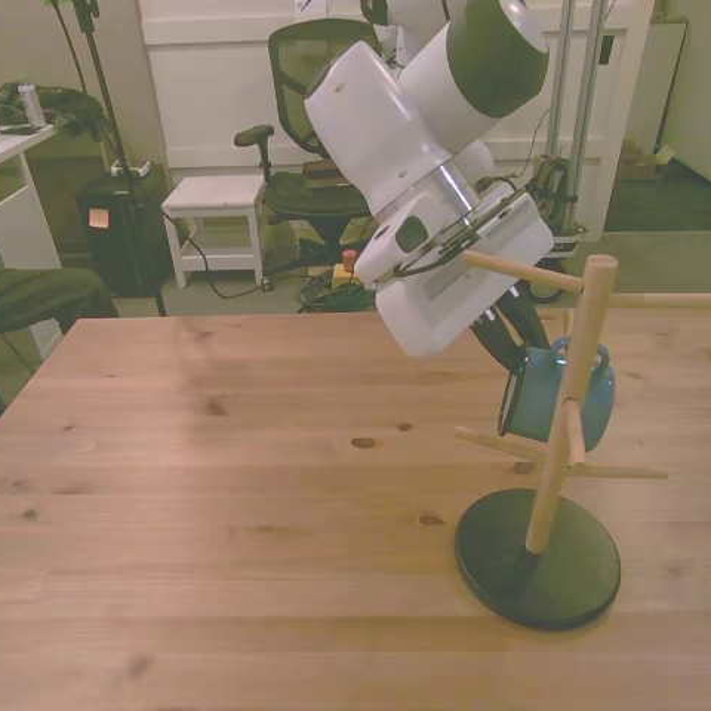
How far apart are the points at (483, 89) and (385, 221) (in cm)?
13.6
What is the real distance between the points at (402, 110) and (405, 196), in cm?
7.1
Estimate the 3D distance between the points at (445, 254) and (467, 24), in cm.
18.6
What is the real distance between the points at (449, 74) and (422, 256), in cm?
16.2
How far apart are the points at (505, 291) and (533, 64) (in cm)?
19.1
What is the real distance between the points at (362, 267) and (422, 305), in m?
0.064
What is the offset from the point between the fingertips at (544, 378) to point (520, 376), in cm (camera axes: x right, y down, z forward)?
-2.5, -0.2, -0.8
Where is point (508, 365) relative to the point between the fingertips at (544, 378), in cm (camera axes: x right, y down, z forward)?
-3.7, -1.3, -1.0
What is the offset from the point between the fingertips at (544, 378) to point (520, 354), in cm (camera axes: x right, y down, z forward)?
-2.9, -2.3, -2.0
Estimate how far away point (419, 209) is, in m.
0.485
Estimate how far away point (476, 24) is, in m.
0.474
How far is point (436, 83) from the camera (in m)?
0.511
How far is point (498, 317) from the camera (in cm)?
53.0
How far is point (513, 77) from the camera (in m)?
0.482
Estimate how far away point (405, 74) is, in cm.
54.4
